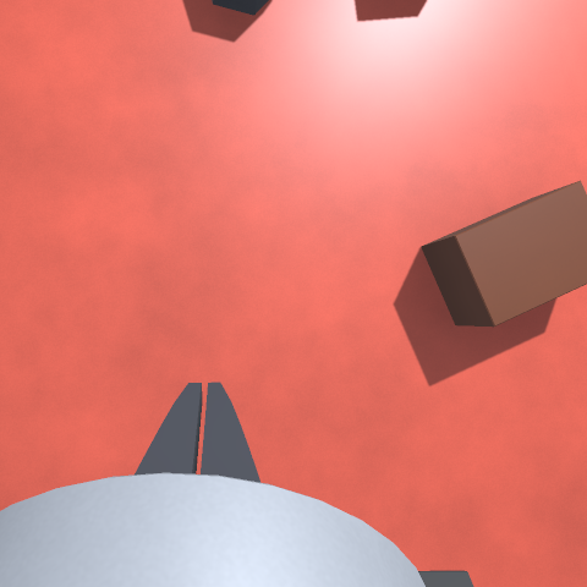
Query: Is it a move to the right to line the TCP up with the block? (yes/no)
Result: Yes.
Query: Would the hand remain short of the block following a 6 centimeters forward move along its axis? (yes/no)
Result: Yes.
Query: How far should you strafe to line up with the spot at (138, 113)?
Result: That's 4.1 centimeters to the left.
